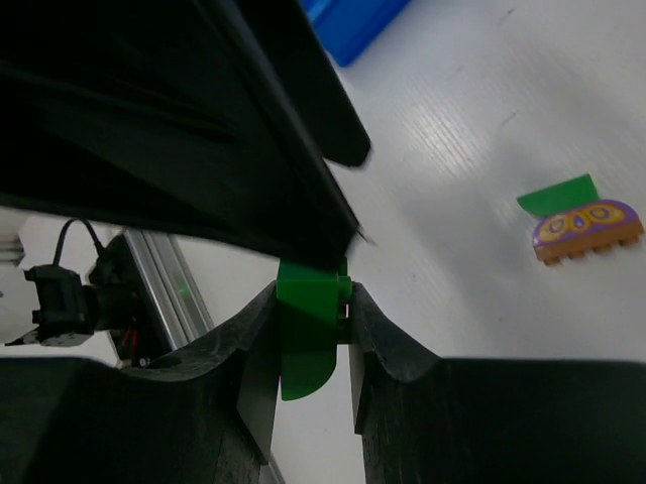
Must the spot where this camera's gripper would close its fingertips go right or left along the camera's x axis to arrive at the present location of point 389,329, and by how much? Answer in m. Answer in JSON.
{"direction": "right", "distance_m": 0.020}

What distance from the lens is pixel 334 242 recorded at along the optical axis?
8.7 centimetres

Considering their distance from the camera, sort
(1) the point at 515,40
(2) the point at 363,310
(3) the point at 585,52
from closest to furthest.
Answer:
(2) the point at 363,310
(3) the point at 585,52
(1) the point at 515,40

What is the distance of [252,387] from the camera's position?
0.084 meters

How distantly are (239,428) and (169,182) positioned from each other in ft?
0.167

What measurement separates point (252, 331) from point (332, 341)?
0.139ft

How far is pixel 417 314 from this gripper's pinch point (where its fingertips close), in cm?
22.0

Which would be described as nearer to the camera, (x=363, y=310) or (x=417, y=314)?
(x=363, y=310)

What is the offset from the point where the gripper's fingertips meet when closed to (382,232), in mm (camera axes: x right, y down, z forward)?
(53, -25, 221)

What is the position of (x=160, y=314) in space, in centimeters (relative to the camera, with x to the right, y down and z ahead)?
(-21.9, 9.6, 50.5)

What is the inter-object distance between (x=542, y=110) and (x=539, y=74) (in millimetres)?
30

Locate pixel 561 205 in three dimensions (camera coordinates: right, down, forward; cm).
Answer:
(15.8, -2.3, 27.0)

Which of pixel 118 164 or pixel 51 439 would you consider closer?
pixel 51 439

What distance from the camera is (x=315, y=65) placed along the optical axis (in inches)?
5.85

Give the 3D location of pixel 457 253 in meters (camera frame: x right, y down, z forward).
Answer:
(0.106, 0.012, 0.334)

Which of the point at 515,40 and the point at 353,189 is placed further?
the point at 353,189

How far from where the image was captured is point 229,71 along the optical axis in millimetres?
72

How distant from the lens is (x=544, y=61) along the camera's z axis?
12.10 inches

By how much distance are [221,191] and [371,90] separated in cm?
33.4

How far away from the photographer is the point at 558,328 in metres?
0.294

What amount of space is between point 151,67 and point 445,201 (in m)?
0.299

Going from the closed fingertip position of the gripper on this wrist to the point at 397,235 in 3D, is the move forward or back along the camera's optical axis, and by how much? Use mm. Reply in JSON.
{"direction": "forward", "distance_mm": 213}

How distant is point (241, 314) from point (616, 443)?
8.9 centimetres

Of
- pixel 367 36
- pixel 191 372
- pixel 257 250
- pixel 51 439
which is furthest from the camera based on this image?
pixel 367 36

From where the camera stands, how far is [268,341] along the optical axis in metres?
0.105

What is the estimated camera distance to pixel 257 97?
0.073 metres

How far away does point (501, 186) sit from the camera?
0.319 meters
